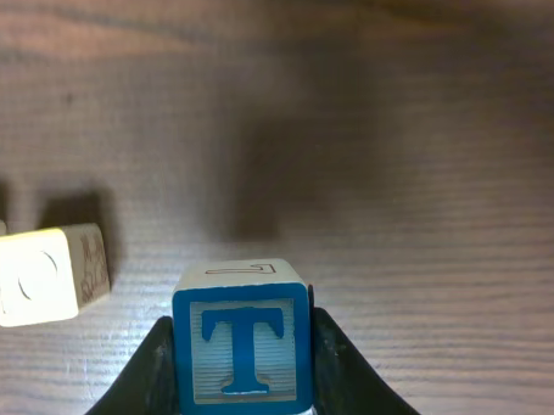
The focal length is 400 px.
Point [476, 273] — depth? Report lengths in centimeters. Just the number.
16.2
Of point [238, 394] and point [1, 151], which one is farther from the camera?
point [1, 151]
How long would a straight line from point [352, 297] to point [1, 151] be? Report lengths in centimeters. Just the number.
15.6
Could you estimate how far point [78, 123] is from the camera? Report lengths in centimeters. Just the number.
15.4
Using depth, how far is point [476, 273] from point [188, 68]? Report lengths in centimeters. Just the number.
13.9
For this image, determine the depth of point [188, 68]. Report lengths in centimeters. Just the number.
15.6
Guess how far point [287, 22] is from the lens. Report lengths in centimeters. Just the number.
15.8
